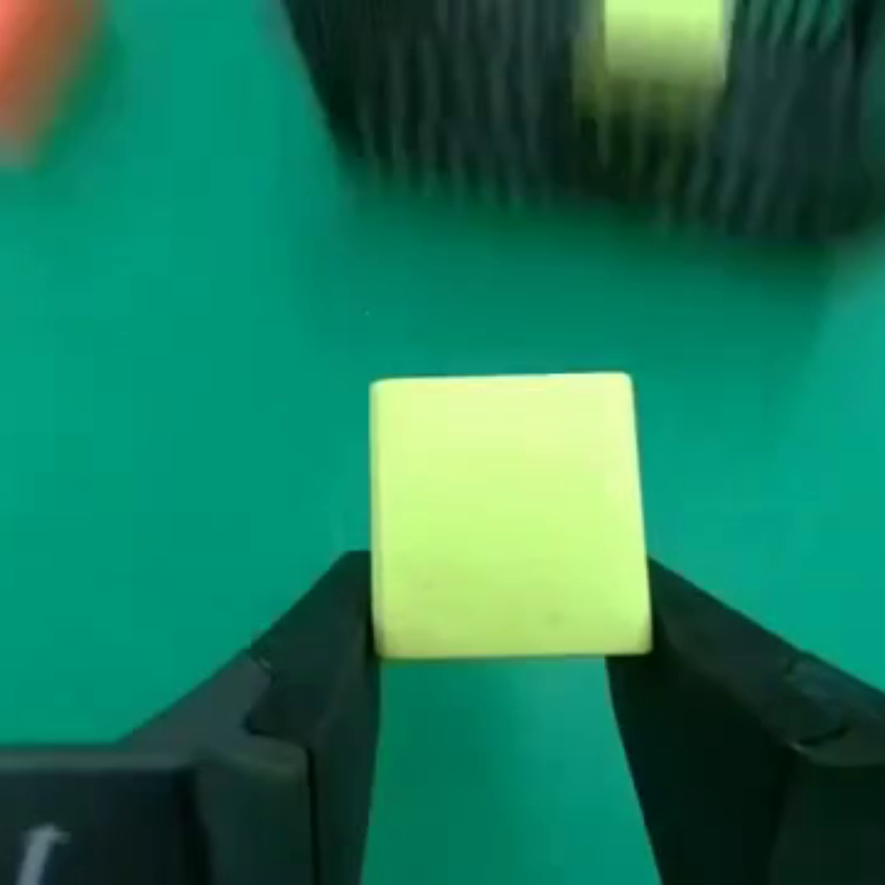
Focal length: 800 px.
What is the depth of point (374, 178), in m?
0.193
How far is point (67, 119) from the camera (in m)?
0.196
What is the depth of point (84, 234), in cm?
18.3
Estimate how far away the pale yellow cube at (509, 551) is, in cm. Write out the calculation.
Actual span ≈ 3.0 cm
Edge pixels: (504, 376), (513, 654)
Span in pixels = √((513 - 504)² + (654 - 376)²) = 278 px
Distance = focal length × actual span / span in pixels = 800 × 3.0 / 278 = 8.6 cm
